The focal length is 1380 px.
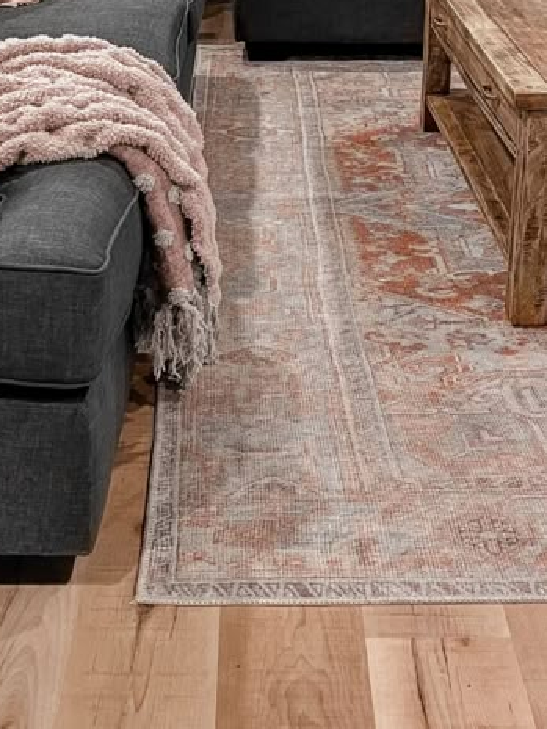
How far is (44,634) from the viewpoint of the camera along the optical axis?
183cm

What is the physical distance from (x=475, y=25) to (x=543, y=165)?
0.59m

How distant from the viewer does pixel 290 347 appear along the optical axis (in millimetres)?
2592

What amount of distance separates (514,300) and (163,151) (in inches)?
33.7

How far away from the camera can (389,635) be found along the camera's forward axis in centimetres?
183

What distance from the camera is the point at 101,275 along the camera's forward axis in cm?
176

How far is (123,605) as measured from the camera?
1.88 meters

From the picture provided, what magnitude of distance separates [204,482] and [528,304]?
0.84 meters

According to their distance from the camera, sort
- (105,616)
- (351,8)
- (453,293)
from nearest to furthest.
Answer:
(105,616)
(453,293)
(351,8)

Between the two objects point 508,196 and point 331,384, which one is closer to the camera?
point 331,384

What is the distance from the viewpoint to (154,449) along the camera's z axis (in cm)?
226

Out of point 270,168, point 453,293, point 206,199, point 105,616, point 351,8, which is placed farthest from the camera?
point 351,8

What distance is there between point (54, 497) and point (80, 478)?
0.15ft

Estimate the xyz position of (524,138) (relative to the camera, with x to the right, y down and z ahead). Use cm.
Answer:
(46, -42, 253)

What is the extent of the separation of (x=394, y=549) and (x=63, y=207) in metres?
0.67

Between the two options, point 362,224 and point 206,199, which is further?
point 362,224

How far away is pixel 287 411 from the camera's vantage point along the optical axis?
7.76ft

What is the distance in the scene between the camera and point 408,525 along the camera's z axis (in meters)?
2.05

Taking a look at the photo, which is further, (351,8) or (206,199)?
(351,8)

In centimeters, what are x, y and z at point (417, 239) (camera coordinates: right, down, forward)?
(33, -28, 310)

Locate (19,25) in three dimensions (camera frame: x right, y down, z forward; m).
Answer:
(-0.54, -0.72, 2.87)

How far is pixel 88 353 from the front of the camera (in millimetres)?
1764

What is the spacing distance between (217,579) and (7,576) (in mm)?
293
